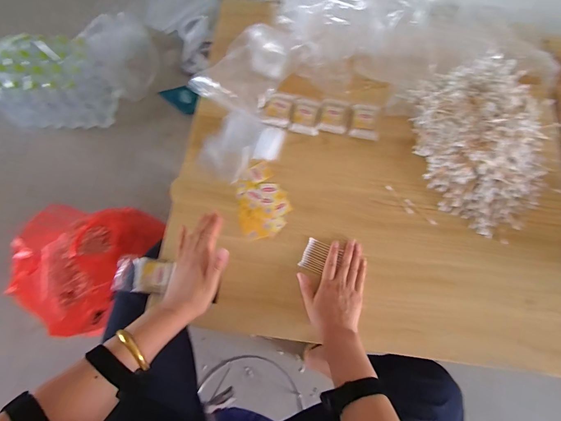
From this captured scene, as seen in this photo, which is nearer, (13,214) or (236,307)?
(236,307)

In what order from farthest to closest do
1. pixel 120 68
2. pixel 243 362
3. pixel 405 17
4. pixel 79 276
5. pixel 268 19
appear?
pixel 120 68
pixel 243 362
pixel 79 276
pixel 268 19
pixel 405 17

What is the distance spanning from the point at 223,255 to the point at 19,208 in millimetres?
1647

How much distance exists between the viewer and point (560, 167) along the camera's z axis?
62.0 cm

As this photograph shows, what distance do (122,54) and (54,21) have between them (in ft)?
2.39

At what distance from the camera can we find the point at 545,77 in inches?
25.14

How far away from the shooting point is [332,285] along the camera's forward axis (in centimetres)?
51.4

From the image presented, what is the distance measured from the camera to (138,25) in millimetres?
1239

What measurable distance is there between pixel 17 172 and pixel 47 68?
2.279ft

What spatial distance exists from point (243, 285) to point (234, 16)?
0.66m

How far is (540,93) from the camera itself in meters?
0.66

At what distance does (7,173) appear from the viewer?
1424 millimetres

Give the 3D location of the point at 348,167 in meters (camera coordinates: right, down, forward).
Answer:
(0.140, -0.089, 0.601)

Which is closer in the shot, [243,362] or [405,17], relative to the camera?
[405,17]

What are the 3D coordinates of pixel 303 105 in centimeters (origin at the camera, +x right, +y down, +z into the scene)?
(5.0, -22.5, 62.5)

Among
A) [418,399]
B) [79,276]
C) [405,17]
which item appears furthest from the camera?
[79,276]

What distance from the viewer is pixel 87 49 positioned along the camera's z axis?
1.06m

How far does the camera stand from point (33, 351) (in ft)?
3.42

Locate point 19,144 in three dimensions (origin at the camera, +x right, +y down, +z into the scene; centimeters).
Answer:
(-124.3, -31.1, 138.1)

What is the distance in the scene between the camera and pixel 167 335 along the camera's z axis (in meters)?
0.40

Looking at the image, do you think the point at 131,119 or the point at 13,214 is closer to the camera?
the point at 131,119

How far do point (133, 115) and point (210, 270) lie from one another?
3.638ft

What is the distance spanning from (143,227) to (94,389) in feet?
2.36
